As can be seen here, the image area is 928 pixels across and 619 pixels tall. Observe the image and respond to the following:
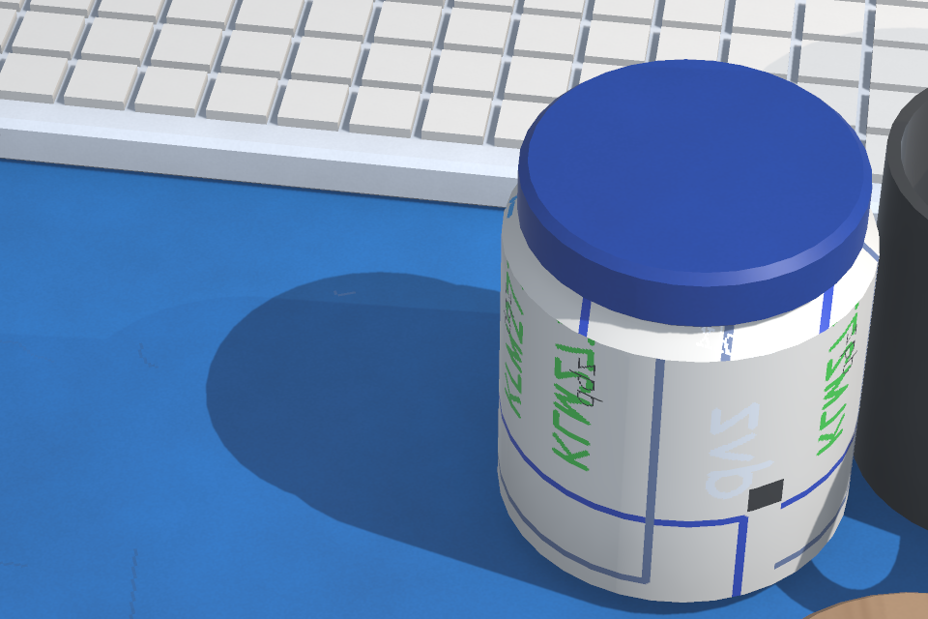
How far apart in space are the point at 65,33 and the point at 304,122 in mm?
75

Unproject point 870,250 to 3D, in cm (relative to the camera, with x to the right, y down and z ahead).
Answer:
(8.7, -1.3, 63.6)

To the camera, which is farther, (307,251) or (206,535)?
(307,251)

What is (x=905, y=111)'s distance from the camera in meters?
0.662

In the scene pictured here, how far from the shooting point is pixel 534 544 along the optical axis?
26.53 inches

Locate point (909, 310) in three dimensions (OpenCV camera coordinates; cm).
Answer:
(9.8, 0.0, 65.5)

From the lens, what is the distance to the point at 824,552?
0.682 metres

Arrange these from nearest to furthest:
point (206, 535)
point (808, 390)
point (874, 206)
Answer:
point (808, 390)
point (206, 535)
point (874, 206)

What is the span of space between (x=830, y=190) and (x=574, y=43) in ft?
0.610

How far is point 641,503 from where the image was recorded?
643 millimetres

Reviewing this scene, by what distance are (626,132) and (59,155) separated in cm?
20.1

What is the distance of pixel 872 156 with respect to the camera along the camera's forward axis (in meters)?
0.762

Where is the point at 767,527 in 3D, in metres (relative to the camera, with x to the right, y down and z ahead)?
(0.067, 0.048, 0.652)

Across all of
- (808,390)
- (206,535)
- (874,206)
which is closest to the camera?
(808,390)

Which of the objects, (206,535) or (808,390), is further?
(206,535)

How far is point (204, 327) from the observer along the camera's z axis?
0.738 m

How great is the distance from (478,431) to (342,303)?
0.187ft

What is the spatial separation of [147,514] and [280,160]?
0.120 meters

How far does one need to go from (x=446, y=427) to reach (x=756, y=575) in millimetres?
91

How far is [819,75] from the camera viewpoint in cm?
78.6

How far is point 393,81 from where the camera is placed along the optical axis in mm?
784

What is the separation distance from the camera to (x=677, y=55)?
793 mm
